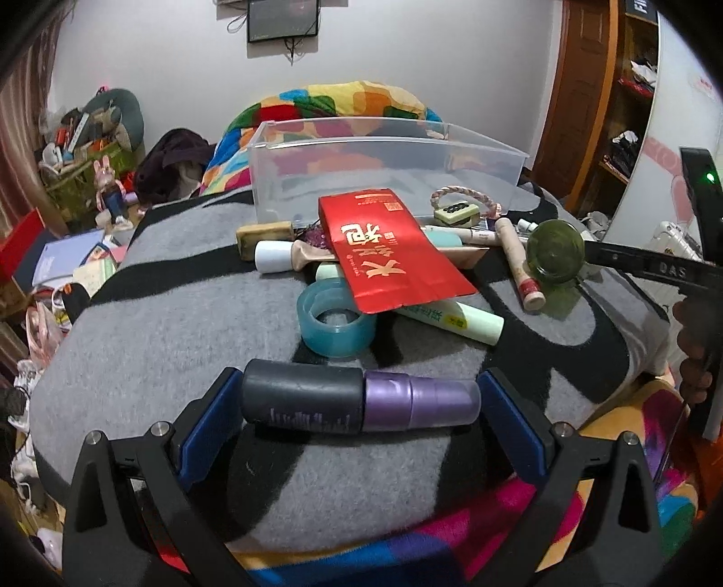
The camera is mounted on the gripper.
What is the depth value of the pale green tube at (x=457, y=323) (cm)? Its depth is about 13.1 cm.
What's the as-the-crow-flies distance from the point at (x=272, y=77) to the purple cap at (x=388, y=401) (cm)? My estimate is 181.9 cm.
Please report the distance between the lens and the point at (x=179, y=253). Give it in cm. Estimated at 18.8 cm.
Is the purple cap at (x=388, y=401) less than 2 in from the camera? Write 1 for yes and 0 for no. 0
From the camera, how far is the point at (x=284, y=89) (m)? 1.310 m from the camera.
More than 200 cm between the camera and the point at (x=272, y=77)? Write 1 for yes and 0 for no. 0
